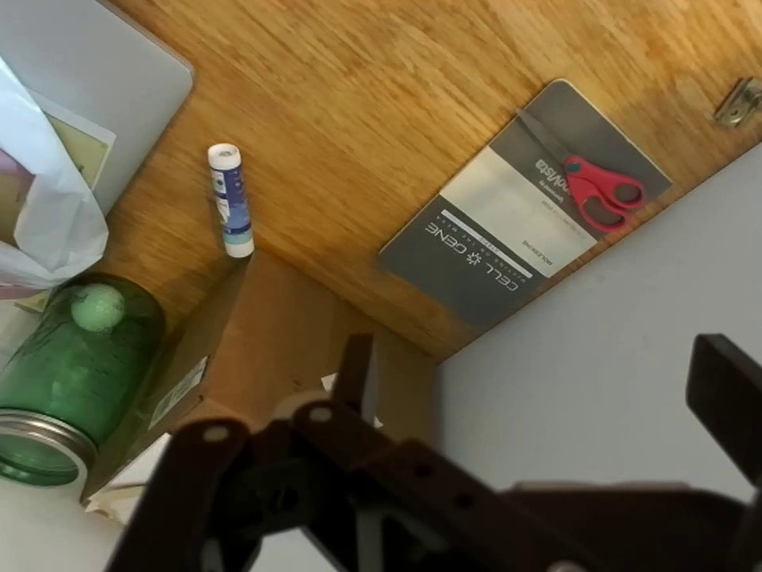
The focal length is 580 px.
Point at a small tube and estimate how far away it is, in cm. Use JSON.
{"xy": [233, 200], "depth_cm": 44.2}
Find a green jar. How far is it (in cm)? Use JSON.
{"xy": [81, 365], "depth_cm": 46.1}
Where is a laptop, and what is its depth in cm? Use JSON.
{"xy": [142, 61], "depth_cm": 38.5}
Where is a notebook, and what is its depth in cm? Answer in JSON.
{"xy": [460, 261], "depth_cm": 50.2}
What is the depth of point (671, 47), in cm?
38.7
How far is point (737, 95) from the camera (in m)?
0.408
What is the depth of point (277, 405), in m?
0.400
